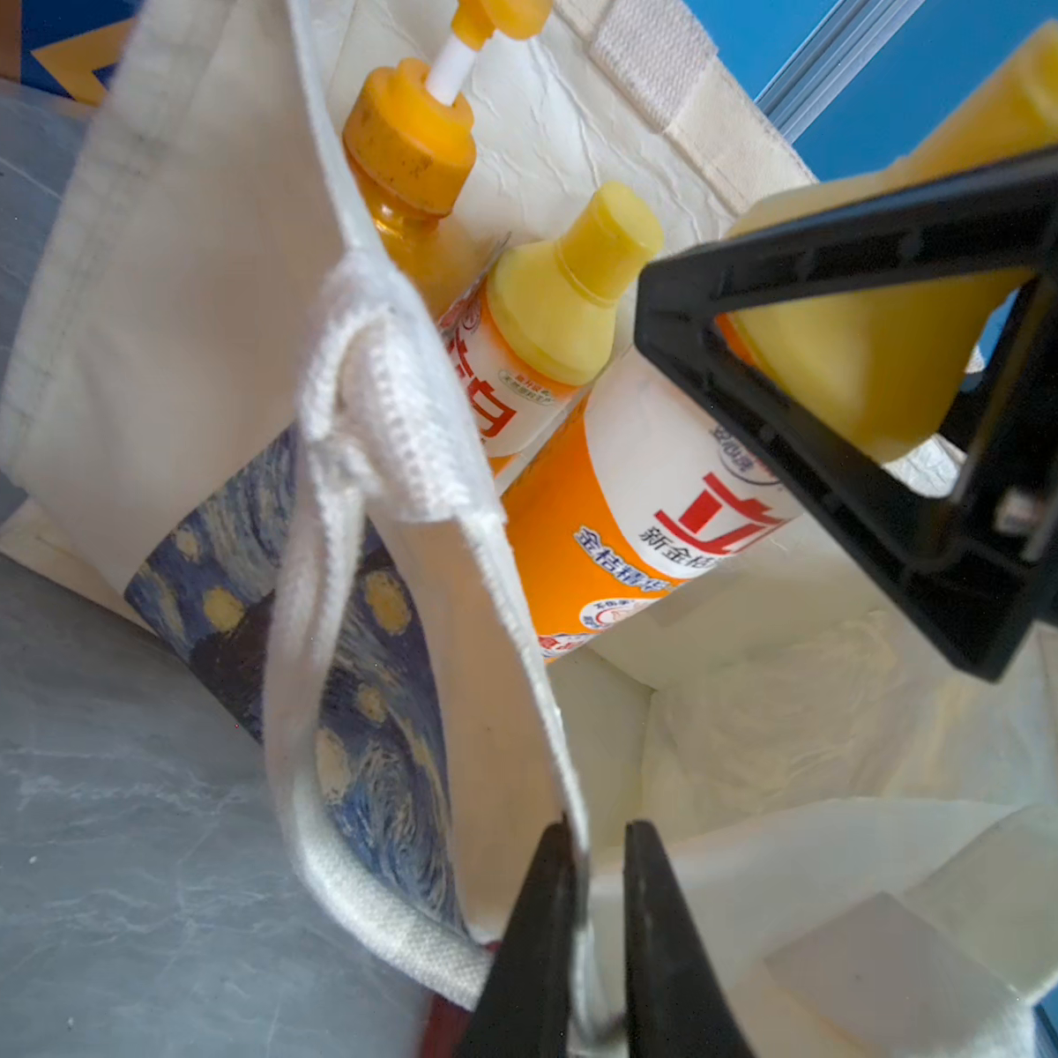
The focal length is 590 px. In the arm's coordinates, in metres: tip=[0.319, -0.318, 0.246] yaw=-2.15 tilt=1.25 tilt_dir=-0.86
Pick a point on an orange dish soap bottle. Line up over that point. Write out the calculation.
Orange dish soap bottle: pixel (693, 474)
Spot straight below the gripper: (225, 959)
Error right in the picture ≈ 0.014 m
Error up in the picture ≈ 0.074 m
Picture right, in the arm's axes = (cos(yaw), sin(yaw)) = (cos(-2.15), sin(-2.15)) = (-0.547, -0.837)
Picture up, in the arm's axes = (-sin(yaw), cos(yaw)) = (0.837, -0.547)
Move = error right * picture right + error up * picture up = 0.014 * (-0.547, -0.837) + 0.074 * (0.837, -0.547) = (0.054, -0.052) m
New position = tip + move = (0.319, -0.318) + (0.054, -0.052) = (0.373, -0.370) m
Distance to move = sqrt(0.054^2 + (-0.052)^2) = 0.075 m
Lined up before the move (within 0.02 m)? 0.075 >= 0.02, so no
